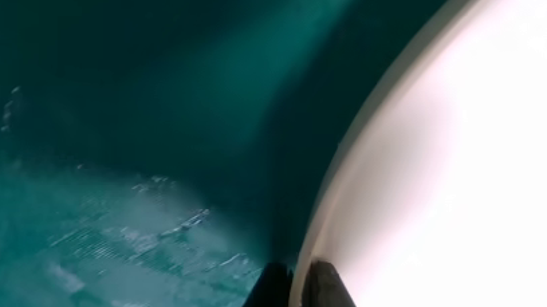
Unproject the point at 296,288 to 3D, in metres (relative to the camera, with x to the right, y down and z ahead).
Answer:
(0.005, 0.029, 0.095)

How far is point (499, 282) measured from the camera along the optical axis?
10.7 centimetres

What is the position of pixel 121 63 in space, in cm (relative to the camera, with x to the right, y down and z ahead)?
(-2.5, -1.5, 7.3)

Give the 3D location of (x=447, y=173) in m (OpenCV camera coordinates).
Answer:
(0.036, 0.004, 0.089)

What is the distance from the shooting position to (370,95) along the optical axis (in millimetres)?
79

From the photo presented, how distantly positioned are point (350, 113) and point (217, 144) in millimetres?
26

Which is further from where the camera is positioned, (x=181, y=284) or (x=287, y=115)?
(x=181, y=284)

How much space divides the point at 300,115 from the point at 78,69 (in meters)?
0.039

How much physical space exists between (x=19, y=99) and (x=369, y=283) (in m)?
0.082

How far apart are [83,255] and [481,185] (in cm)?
8.6

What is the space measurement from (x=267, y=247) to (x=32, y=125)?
0.172 ft

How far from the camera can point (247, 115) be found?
81 millimetres

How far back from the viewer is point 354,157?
84 mm

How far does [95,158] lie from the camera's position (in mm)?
82

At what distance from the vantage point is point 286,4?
0.070 m

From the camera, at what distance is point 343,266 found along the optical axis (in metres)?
0.100

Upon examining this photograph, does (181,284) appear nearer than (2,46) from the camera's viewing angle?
No

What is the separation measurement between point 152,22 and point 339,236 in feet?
0.189

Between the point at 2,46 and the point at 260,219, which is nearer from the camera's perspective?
the point at 2,46

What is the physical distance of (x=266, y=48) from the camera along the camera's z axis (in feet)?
0.244

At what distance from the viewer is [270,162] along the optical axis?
0.087 metres
